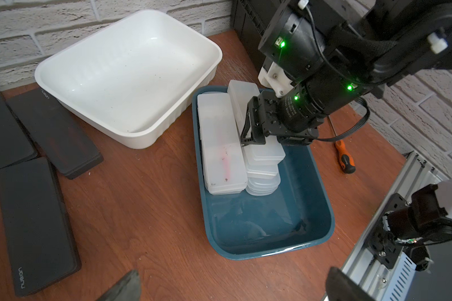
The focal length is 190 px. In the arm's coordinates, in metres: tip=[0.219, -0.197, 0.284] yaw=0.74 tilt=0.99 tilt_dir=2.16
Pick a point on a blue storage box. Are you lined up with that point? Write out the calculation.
Blue storage box: at (261, 254)
Spot straight below the gripper: (200, 277)
Error right in the image ≈ 0.095 m
Error up in the image ≈ 0.031 m
Image right, in the arm's axes = (cos(yaw), sin(yaw)) = (cos(0.74), sin(0.74)) = (0.738, 0.674)
Image up, in the arm's axes = (-sin(yaw), cos(yaw)) = (-0.674, 0.738)
Move = error right * image right + error up * image up = 0.095 * (0.738, 0.674) + 0.031 * (-0.674, 0.738) = (0.049, 0.087) m
New position = tip + move = (0.219, -0.197) + (0.049, 0.087) = (0.268, -0.110) m
Length of the move = sqrt(0.049^2 + 0.087^2) = 0.100 m
Lined up (within 0.02 m)? 0.100 >= 0.02, so no
